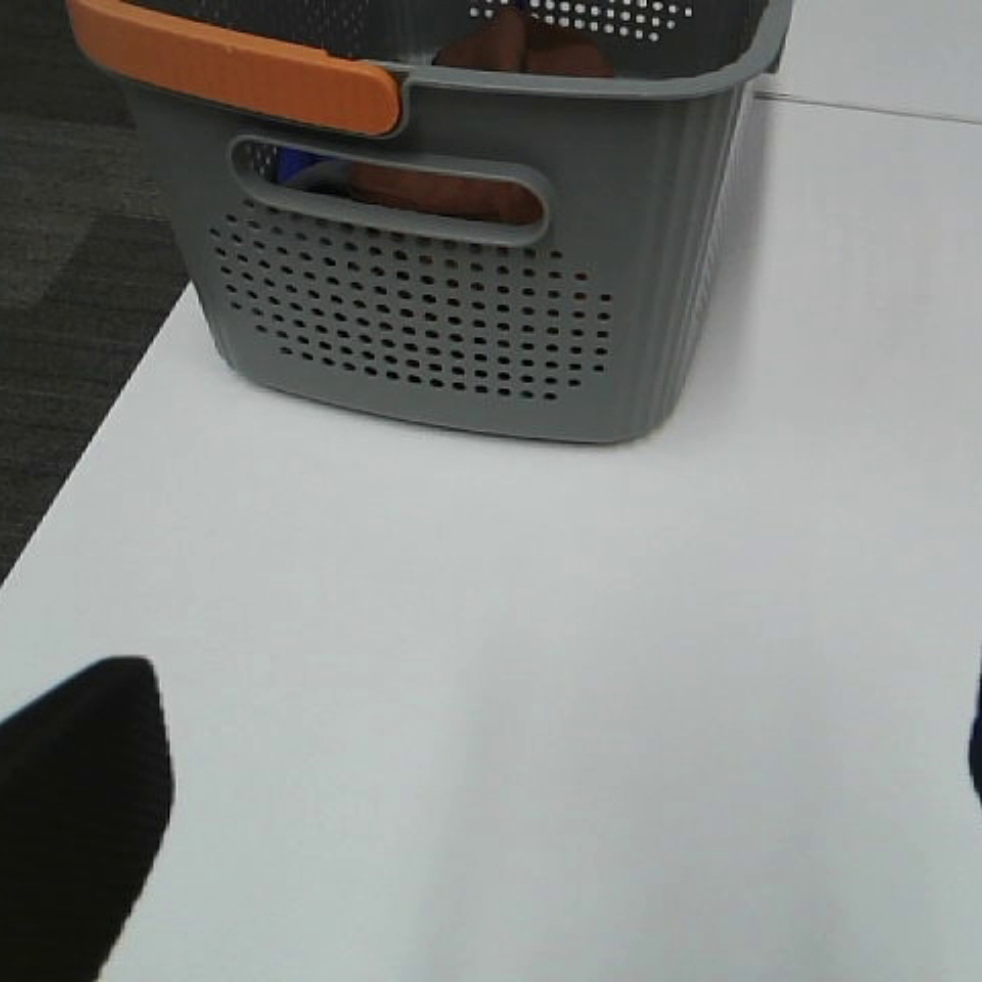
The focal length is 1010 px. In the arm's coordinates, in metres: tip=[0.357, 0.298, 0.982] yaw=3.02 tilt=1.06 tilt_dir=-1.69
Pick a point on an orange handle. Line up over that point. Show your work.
Orange handle: pixel (236, 60)
Spot straight below the gripper: below the picture
Offset right in the picture ≈ -0.102 m
Offset up in the picture ≈ 0.254 m
Picture right, in the arm's axes = (cos(yaw), sin(yaw)) = (cos(3.02), sin(3.02)) = (-0.993, 0.121)
Picture up, in the arm's axes = (-sin(yaw), cos(yaw)) = (-0.121, -0.993)
Move = offset right × picture right + offset up × picture up = -0.102 × (-0.993, 0.121) + 0.254 × (-0.121, -0.993) = (0.071, -0.265) m
Goal = tip + move = (0.357, 0.298) + (0.071, -0.265) = (0.428, 0.033) m
Distance to move = √(0.071² + (-0.265)²) = 0.274 m
Already lined up (within 0.02 m)? 0.274 ≥ 0.02, so no
